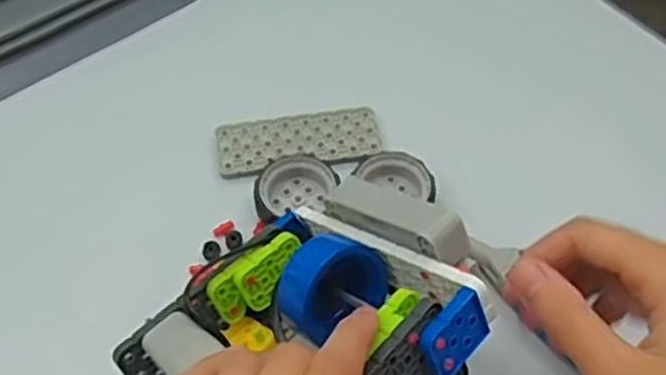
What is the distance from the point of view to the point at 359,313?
284 mm

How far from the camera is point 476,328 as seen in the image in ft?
1.00

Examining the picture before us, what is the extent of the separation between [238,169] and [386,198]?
0.440 ft

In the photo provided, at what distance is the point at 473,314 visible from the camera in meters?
0.30

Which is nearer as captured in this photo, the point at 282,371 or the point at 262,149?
the point at 282,371

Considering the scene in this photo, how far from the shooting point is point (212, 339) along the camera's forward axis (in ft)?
1.09

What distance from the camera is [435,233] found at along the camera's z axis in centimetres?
31.6

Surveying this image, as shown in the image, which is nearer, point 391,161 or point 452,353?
point 452,353

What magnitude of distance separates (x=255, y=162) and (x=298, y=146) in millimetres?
28

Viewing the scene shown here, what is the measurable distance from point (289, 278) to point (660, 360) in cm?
15.4

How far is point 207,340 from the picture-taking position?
331mm

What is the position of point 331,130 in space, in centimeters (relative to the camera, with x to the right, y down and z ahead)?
(-0.1, -3.5, 46.4)

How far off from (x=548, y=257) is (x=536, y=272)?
0.01m

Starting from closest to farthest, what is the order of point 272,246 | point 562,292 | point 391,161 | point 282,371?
point 282,371, point 562,292, point 272,246, point 391,161

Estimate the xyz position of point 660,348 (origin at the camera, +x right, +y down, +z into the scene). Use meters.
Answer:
(0.119, 0.058, 0.270)

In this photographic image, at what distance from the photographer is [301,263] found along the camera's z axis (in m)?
0.34

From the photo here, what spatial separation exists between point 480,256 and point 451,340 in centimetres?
11.3

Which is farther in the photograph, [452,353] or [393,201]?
[393,201]

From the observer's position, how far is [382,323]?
0.958 feet

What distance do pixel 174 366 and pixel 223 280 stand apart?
48 mm

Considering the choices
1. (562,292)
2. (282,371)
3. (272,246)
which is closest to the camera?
(282,371)

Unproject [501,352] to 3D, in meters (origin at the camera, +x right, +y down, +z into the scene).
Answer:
(0.085, 0.083, 0.377)

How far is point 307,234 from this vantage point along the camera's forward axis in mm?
384
